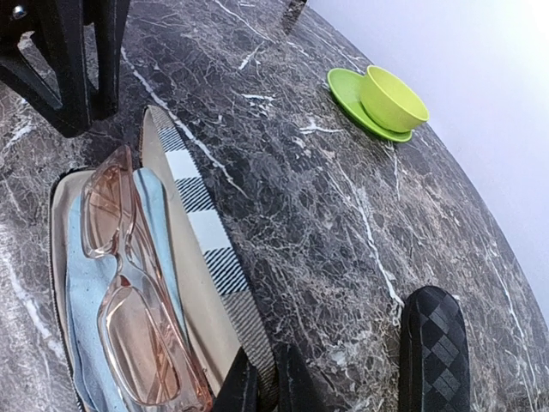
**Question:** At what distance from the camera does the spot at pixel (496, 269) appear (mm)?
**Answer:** 343 mm

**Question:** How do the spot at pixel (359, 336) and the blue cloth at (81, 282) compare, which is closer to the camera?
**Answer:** the blue cloth at (81, 282)

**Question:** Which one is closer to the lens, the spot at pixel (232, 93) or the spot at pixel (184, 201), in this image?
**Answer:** the spot at pixel (184, 201)

